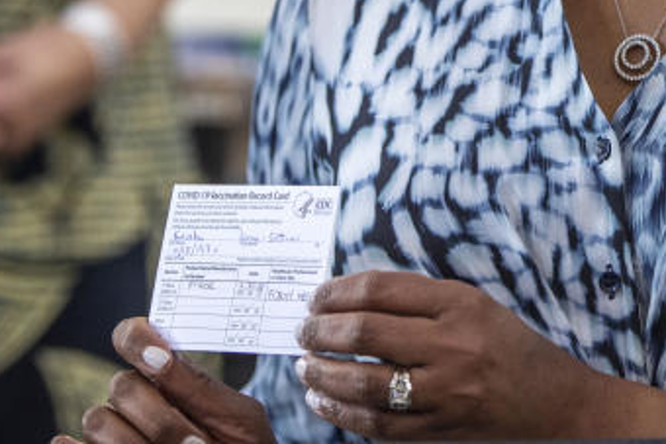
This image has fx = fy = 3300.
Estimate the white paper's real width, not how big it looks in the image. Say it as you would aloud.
Ten centimetres.
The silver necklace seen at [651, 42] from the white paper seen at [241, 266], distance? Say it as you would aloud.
Thirty centimetres.
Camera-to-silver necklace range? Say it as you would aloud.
One hundred seventy-eight centimetres.
